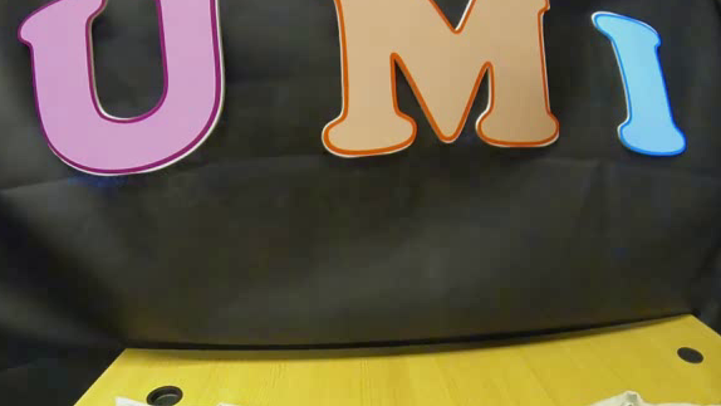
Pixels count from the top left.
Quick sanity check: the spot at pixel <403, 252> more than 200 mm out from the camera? Yes
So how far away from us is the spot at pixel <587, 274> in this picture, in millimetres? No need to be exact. 545
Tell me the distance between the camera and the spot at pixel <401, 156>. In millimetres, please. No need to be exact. 475
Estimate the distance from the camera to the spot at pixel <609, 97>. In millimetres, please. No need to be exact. 489
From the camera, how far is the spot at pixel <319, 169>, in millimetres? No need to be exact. 468
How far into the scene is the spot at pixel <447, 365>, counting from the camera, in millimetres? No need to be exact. 528
